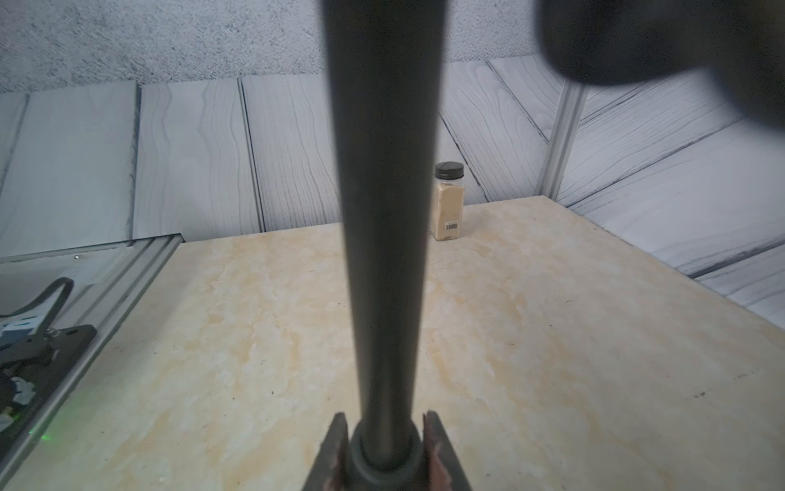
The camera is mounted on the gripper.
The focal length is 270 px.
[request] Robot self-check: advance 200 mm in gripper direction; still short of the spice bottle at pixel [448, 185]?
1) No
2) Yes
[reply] 2
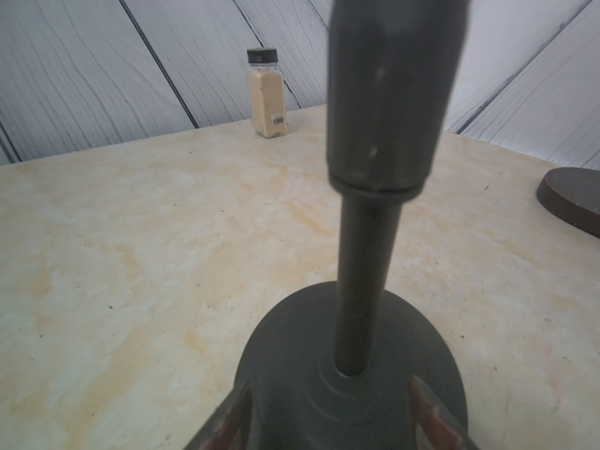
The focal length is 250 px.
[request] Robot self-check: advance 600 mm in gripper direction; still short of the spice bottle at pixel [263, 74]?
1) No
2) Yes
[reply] 1
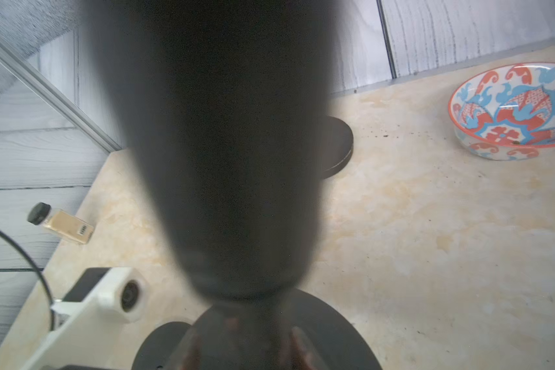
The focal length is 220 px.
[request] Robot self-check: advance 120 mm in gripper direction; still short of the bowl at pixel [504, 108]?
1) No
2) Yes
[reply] 2
